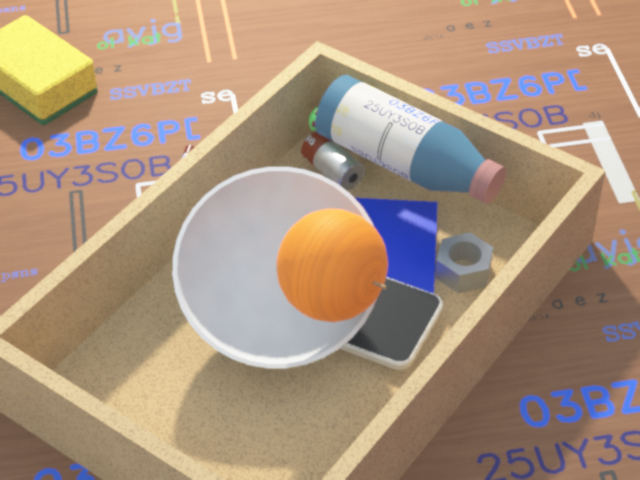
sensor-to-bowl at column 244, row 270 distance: 100 centimeters.
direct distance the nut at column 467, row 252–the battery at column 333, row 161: 13 centimeters.
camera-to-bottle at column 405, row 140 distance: 101 centimeters.
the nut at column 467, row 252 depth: 104 centimeters.
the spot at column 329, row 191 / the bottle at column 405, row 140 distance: 8 centimeters.
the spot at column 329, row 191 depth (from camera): 98 centimeters.
